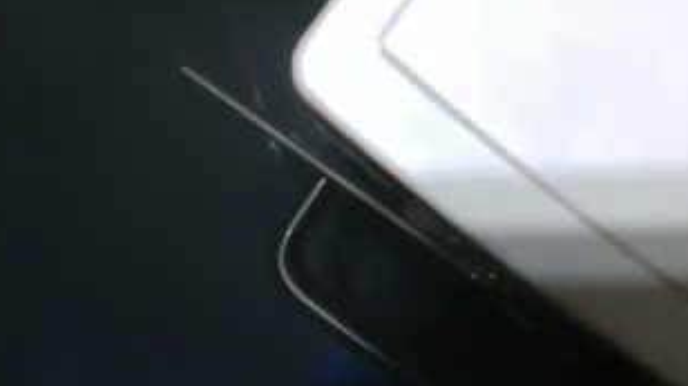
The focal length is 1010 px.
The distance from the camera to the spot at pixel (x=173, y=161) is 0.38 meters.
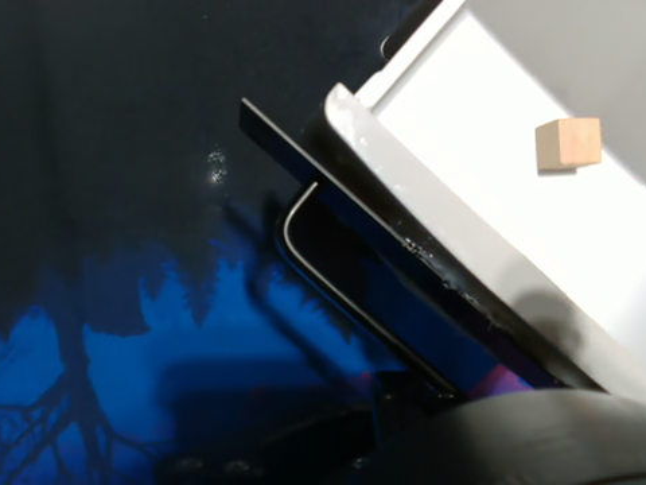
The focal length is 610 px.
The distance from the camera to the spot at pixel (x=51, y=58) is 0.34 meters.
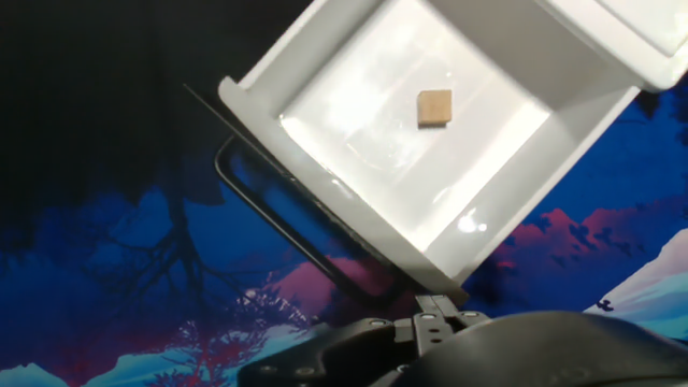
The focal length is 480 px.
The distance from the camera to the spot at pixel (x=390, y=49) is 0.33 meters.
